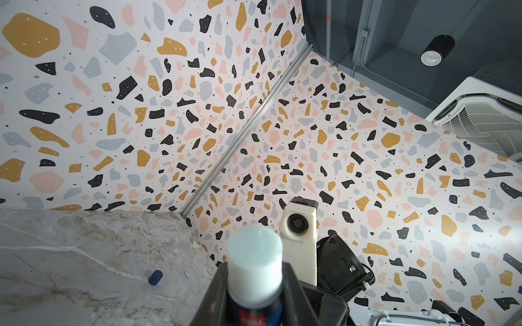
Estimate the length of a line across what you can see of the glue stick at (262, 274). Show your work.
True size ~ 2.2 cm
Opposite edges: (228, 275), (282, 274)
Size in the image = sqrt((282 - 228)**2 + (275 - 274)**2) = 54 px
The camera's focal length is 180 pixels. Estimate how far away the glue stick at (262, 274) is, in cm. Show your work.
Distance = focal length * true size / size in the image = 180 * 2.2 / 54 = 7.3 cm
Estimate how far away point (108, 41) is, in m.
0.369
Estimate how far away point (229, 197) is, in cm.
84.5
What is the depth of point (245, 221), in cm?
80.0
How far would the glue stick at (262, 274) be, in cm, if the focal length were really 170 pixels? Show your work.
Distance = focal length * true size / size in the image = 170 * 2.2 / 54 = 6.9 cm
